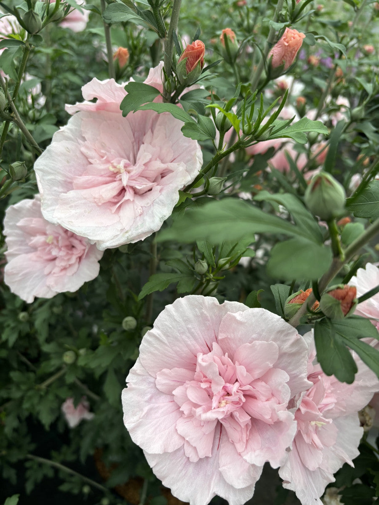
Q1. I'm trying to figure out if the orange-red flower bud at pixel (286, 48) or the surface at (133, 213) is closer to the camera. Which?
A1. The surface at (133, 213) sits closer.

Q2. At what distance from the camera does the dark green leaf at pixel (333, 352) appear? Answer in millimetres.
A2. Looks like 256 millimetres.

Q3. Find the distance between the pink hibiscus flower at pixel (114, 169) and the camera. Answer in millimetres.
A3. Somewhere near 329 millimetres.

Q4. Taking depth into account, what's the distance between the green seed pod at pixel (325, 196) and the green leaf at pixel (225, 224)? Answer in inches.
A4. Around 1.7 inches.

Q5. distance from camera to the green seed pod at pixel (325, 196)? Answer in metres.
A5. 0.225 metres, roughly.

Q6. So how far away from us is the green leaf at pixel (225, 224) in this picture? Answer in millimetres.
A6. 215 millimetres, roughly.

